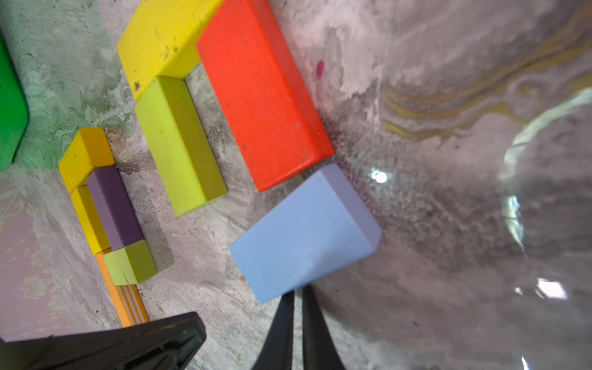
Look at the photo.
* **farther from camera (the spot at pixel <107, 103> vs the yellow block at <163, 42>):** the spot at pixel <107, 103>
* **depth at the light blue block at <304, 233>:** 7.2 centimetres
* **estimated depth of the spot at pixel <300, 137>:** 6.5 centimetres
* **the spot at pixel <98, 18> or the spot at pixel <454, 227> farther away:** the spot at pixel <98, 18>
* **closer to viewer the spot at pixel <169, 128> vs the spot at pixel <393, 122>:** the spot at pixel <393, 122>
* **depth at the spot at pixel <295, 51>:** 7.6 centimetres
* **real distance the yellow block at <163, 42> to the light blue block at <304, 233>:** 9.7 centimetres
